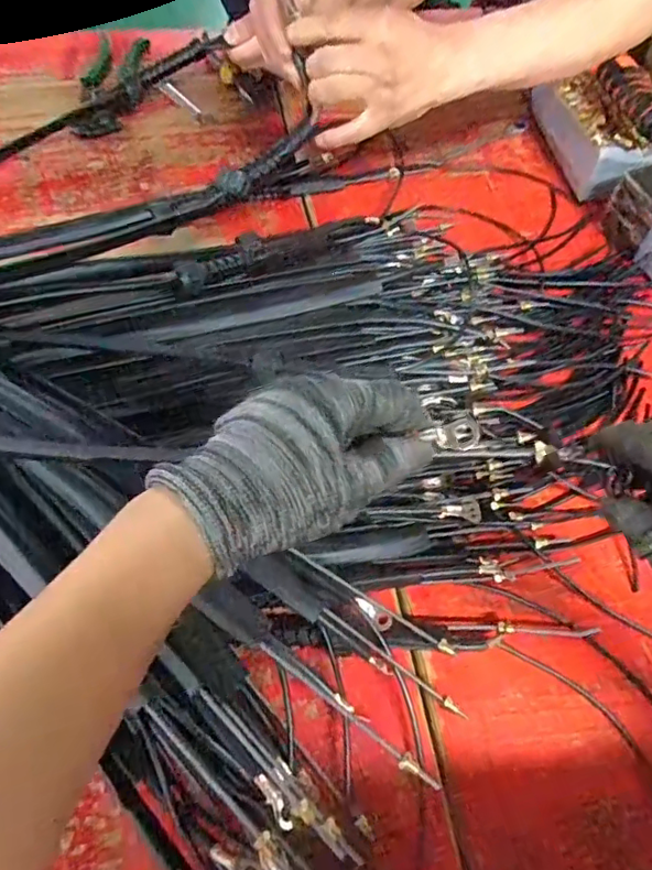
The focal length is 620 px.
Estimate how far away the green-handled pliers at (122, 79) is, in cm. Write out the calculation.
Edges: (103, 32), (86, 138)
Real span parallel to the image plane ≈ 14.1 cm
Apparent span = √((103 − 86)² + (138 − 32)²) = 107 px
Depth = focal length × real span ÷ apparent span = 620 × 14.1 ÷ 107 = 81.7 cm
